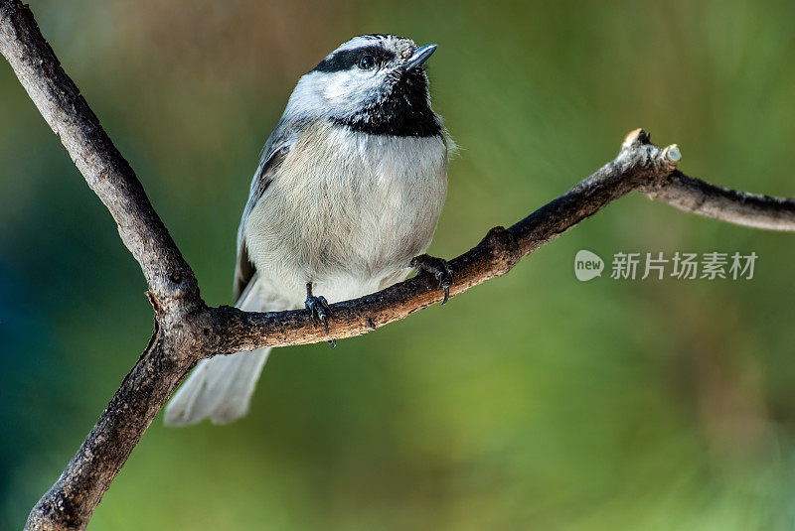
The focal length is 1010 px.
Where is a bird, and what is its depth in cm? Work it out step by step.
Location: (334, 203)
Edge pixels: (212, 421), (423, 46)
Apparent span = sqrt((423 - 212)^2 + (421 - 46)^2) = 430 px
Physical span ≈ 10.7 cm
Distance = focal length * physical span / apparent span = 1010 * 10.7 / 430 = 25.1 cm
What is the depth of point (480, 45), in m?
0.285
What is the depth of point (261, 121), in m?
0.319
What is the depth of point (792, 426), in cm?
25.0
